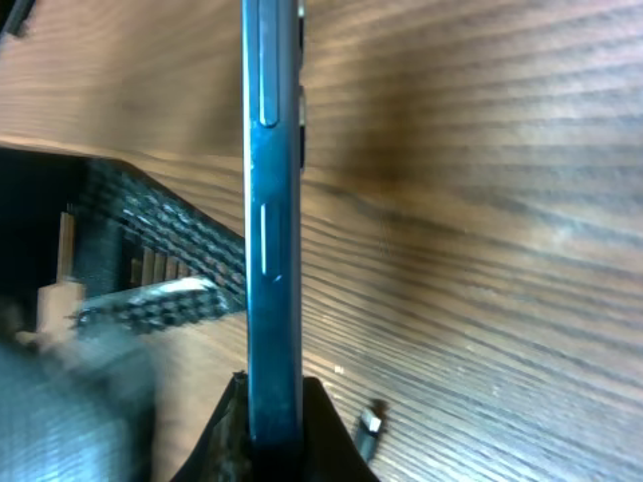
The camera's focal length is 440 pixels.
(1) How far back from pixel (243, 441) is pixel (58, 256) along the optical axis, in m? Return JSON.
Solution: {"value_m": 0.077}
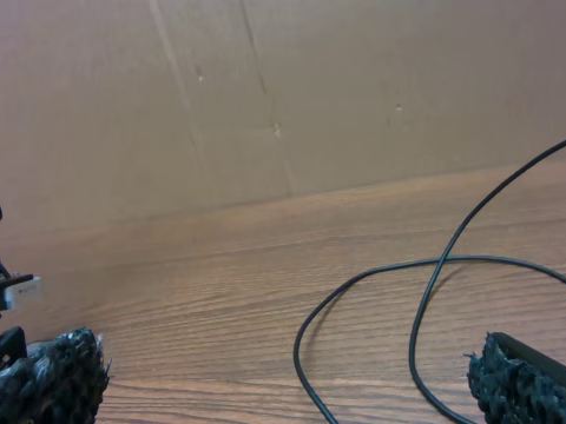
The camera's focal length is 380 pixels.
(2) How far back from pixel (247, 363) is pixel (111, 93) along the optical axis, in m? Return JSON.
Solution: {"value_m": 0.305}
